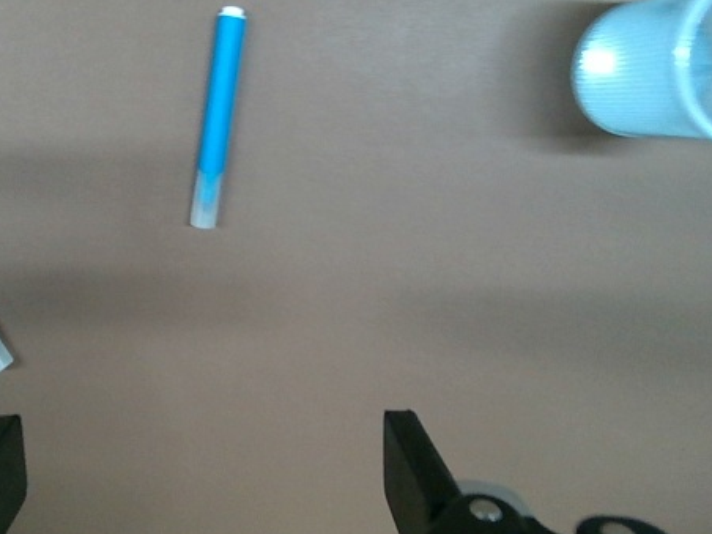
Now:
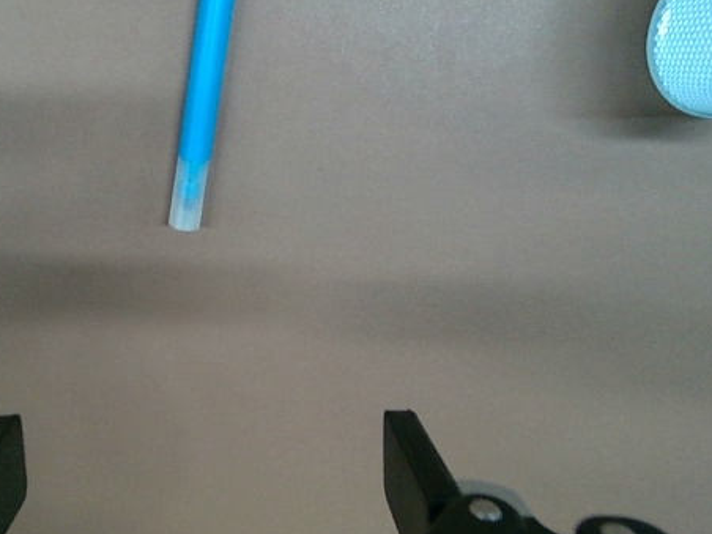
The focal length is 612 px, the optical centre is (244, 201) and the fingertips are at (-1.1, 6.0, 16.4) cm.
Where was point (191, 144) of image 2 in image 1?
[208, 159]
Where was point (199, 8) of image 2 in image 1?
[213, 54]
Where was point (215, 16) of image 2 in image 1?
[225, 60]
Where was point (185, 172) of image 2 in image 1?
[203, 181]
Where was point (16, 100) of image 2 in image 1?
[71, 126]
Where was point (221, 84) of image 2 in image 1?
[232, 112]
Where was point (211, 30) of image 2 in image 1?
[223, 71]
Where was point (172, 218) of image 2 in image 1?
[193, 218]
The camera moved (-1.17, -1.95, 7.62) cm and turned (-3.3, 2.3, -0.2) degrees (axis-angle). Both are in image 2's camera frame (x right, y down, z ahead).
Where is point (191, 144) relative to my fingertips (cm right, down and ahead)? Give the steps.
Same point in image 1: (208, 159)
Lens distortion: small
With the camera's turn undone = (208, 159) rotated by (3.3, -2.3, 0.2) degrees = (183, 123)
Shift in y = 123 − 144 = -21 px
Pixels from centre = 123 − 201 = -78 px
Depth = (focal length × move down − pixels from centre × move ahead) ÷ shift = (612 × (-1.95) − (-78) × 7.62) ÷ (-21) = (-1193.4 − (-594.36)) ÷ (-21) = -599.04 ÷ (-21) = 28.5 cm
Right of the camera = (x − centre x) × depth ÷ focal length = (191 − 244) × 28.5 ÷ 612 = -2.5 cm
Down from the camera = (y − centre y) × depth ÷ focal length = (144 − 201) × 28.5 ÷ 612 = -2.7 cm
Offset = (right, down, depth) − fingertips = (-2.5, -2.7, 28.5) − (-1.1, 6.0, 16.4) = (-1.4, -8.7, 12.1) cm
Between the fingers? no
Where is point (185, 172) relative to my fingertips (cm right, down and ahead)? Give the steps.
Same point in image 1: (203, 181)
Lens distortion: small
With the camera's turn undone = (203, 181) rotated by (3.3, -2.3, 0.2) degrees = (178, 145)
Shift in y = 145 − 172 = -27 px
Pixels from centre = 145 − 201 = -56 px
Depth = (focal length × move down − pixels from centre × move ahead) ÷ shift = (612 × (-1.95) − (-56) × 7.62) ÷ (-27) = (-1193.4 − (-426.72)) ÷ (-27) = -766.68 ÷ (-27) = 28.4 cm
Right of the camera = (x − centre x) × depth ÷ focal length = (185 − 244) × 28.4 ÷ 612 = -2.7 cm
Down from the camera = (y − centre y) × depth ÷ focal length = (172 − 201) × 28.4 ÷ 612 = -1.3 cm
Offset = (right, down, depth) − fingertips = (-2.7, -1.3, 28.4) − (-1.1, 6.0, 16.4) = (-1.6, -7.3, 12.0) cm
Between the fingers? no
